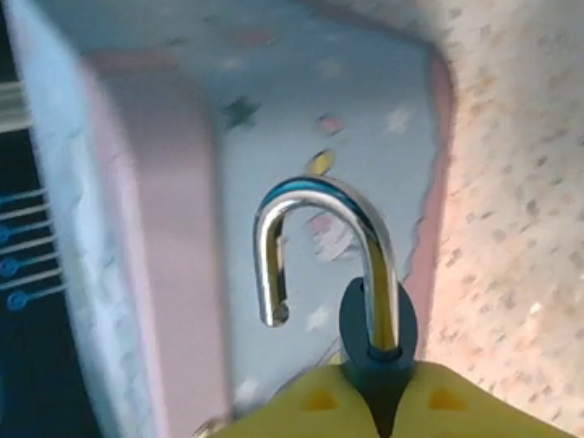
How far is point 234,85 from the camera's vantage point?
121mm

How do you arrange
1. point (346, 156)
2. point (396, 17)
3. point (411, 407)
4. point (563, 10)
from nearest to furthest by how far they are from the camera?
point (411, 407)
point (563, 10)
point (346, 156)
point (396, 17)

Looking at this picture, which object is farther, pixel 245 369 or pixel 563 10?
pixel 245 369

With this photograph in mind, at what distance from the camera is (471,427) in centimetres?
7.3

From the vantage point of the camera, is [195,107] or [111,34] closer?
[195,107]

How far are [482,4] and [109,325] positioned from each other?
0.385 ft

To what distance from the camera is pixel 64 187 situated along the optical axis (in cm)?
18.7

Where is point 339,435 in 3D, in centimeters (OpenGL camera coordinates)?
(0.6, -2.5, -7.4)

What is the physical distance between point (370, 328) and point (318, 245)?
54 millimetres

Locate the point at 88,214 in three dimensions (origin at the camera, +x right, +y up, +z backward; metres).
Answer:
(-0.046, 0.001, -0.154)

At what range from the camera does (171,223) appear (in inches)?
4.69

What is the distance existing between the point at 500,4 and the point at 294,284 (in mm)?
73

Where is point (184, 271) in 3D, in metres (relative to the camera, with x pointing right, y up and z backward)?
(-0.020, -0.010, -0.125)

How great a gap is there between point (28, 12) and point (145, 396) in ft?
0.321

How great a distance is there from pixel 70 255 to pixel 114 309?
63mm

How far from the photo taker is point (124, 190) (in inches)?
4.48

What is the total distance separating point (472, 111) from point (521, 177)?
1.9 cm

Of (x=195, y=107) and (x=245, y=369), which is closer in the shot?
(x=195, y=107)

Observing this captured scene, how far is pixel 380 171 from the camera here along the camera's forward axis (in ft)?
0.456

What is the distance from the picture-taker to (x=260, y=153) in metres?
0.122

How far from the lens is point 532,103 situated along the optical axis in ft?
0.394

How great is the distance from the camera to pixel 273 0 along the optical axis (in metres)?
0.177

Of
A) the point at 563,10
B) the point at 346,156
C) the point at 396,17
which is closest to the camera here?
the point at 563,10
